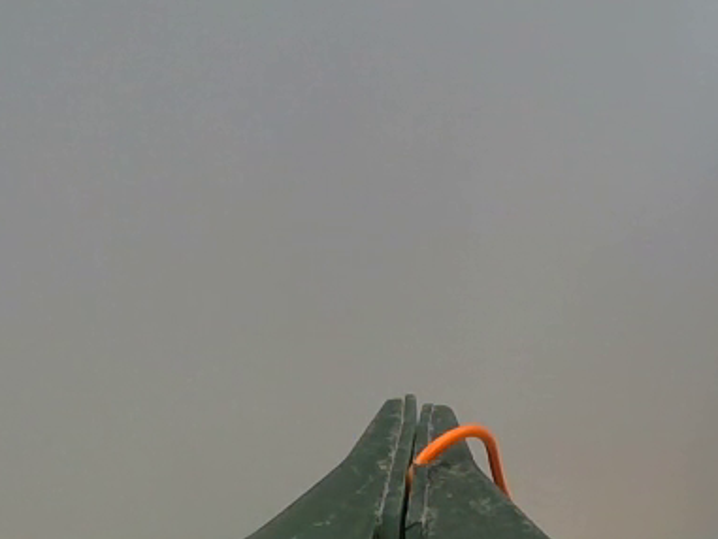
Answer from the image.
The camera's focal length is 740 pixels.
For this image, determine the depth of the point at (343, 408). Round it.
27 inches.
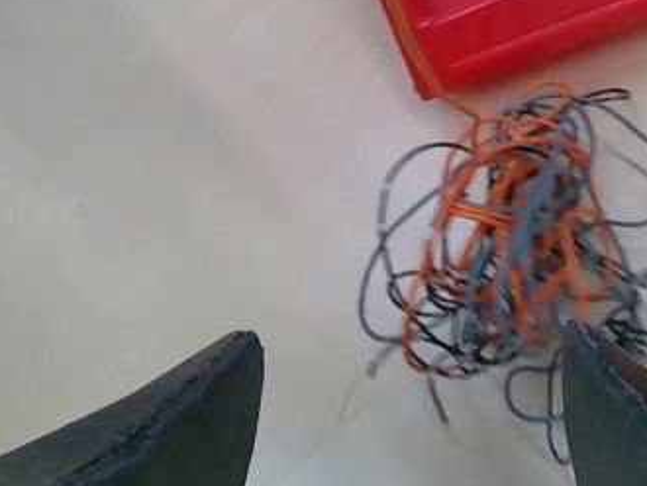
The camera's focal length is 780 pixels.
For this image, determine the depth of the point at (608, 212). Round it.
11 inches.
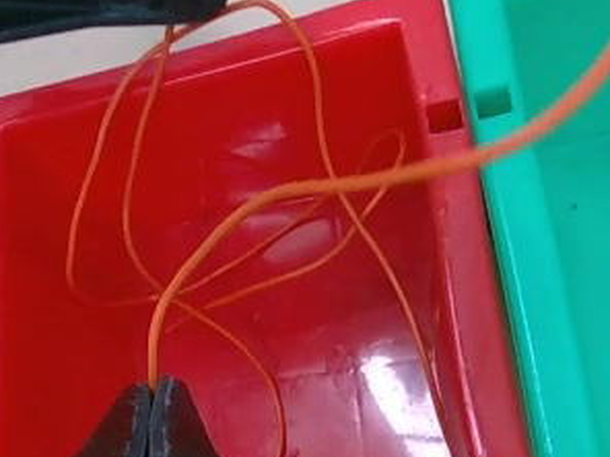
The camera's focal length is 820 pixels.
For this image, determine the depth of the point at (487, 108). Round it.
7 inches.
